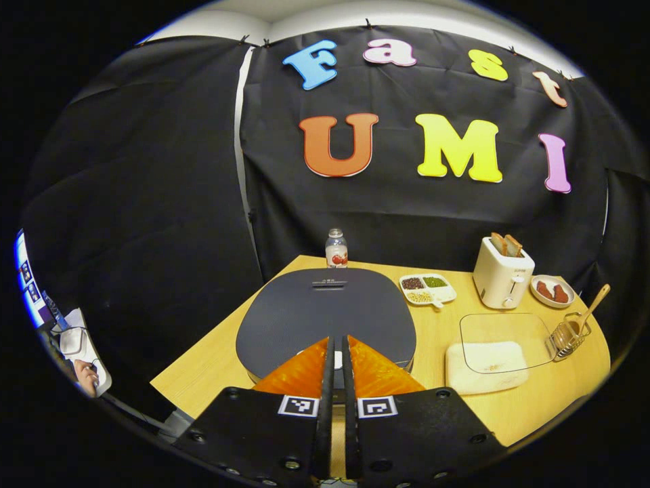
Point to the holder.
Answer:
[565, 337]

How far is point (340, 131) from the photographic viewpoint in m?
0.76

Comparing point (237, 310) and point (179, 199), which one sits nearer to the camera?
point (237, 310)

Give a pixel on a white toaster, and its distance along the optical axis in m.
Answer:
(503,274), 0.407 m

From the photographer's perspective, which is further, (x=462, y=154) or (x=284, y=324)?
(x=462, y=154)

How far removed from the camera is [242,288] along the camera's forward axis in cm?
102.4

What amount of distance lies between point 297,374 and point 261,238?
99.1 centimetres

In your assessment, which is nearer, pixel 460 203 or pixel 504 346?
pixel 504 346

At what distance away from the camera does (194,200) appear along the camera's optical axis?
773mm

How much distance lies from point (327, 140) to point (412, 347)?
0.86m

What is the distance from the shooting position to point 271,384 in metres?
0.08

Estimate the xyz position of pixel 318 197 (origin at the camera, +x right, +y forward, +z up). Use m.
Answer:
(-0.029, 0.878, 0.218)

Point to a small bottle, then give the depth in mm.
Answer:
(336, 248), 611 mm

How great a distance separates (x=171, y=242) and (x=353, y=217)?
770mm

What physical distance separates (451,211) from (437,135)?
353 millimetres

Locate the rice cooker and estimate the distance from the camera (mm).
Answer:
[328,308], 241 mm

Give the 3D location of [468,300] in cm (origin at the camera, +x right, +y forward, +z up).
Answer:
(41.2, 50.6, -18.8)

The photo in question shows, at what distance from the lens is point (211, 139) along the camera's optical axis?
74.8cm

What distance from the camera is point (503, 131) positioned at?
533 millimetres

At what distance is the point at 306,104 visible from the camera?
74.9cm

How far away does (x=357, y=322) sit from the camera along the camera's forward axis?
0.21m
